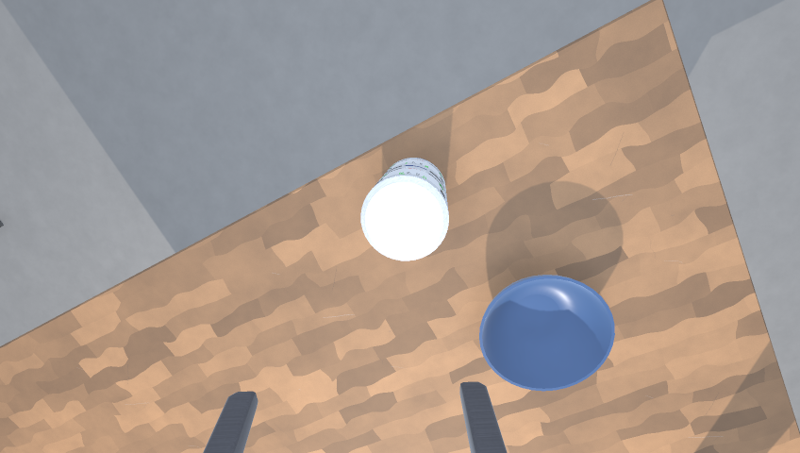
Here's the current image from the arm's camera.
Check: the bowl near (546, 332) lies to the left of the end effector?
=> No
I'm the arm. In my wrist camera, how far is the surface at (655, 6) above or below where I'm pointing?
=> Up 90 millimetres
Report the distance the can near (407, 210) lies ahead of the fingertips along the gripper's heading.
=> 180 millimetres
Please say whether the surface at (357, 247) lies to the right of the robot's hand.
=> No
